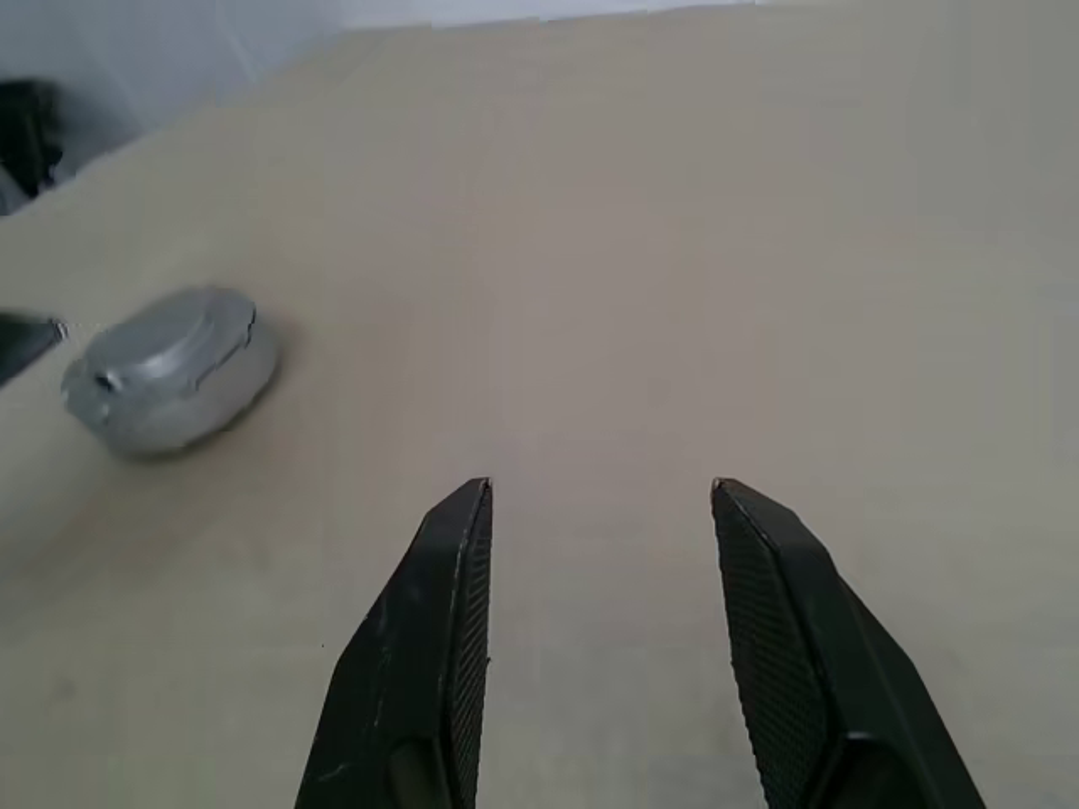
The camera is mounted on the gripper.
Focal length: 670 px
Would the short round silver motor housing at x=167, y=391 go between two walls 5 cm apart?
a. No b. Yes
a. No

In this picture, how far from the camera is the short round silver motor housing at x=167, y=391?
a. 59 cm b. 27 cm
b. 27 cm

